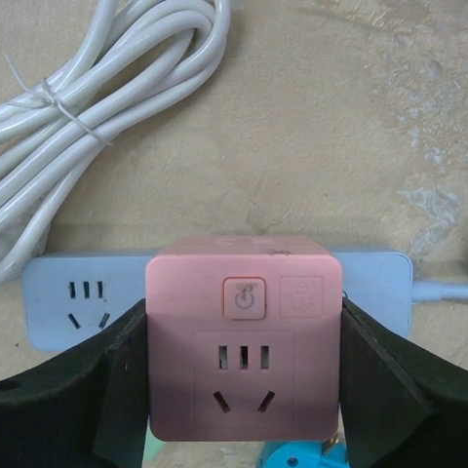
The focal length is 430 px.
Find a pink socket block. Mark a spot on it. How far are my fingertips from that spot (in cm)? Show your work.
Where the fingertips would meet: at (245, 315), depth ≈ 14.8 cm
Pink socket block: at (242, 292), depth ≈ 12.3 cm
Forward = object depth − fingertip depth = 12.3 − 14.8 = -2.5 cm
Right of the fingertips ≈ -0.1 cm
Down from the fingertips ≈ -1.1 cm
Distance = √(forward² + right² + down²) = √((-2.5)² + (-0.1)² + (-1.1)²) = 2.7 cm
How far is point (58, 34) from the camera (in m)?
0.195
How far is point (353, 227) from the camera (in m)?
0.209
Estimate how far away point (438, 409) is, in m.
0.066
